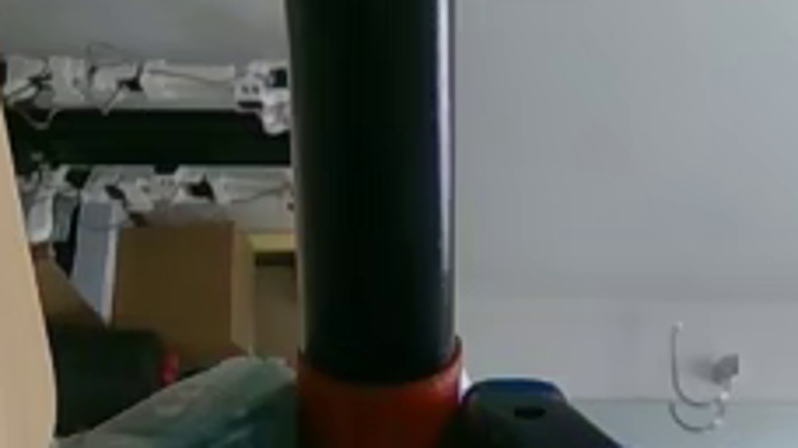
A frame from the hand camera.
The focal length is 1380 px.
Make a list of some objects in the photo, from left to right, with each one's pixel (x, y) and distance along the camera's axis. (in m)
cardboard box: [61, 299], 2.294 m
cardboard box: [190, 285], 2.424 m
cardboard box: [274, 285], 2.549 m

